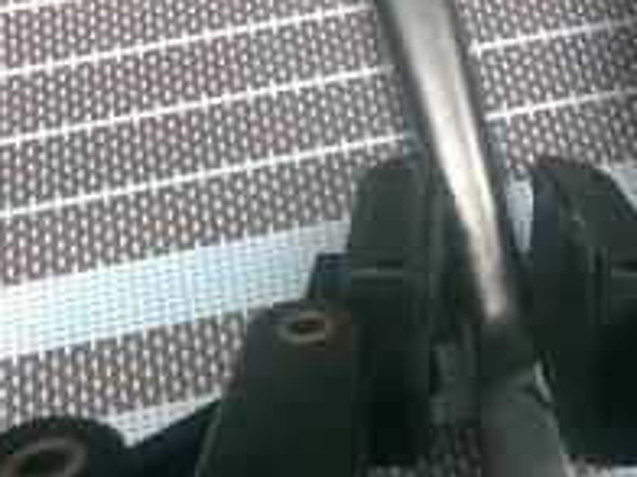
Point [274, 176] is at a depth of 4.6 inches.
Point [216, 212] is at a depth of 4.6 inches.
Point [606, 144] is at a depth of 4.3 inches.
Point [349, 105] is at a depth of 4.6 inches.
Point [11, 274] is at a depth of 4.7 inches.
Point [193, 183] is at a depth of 4.6 inches.
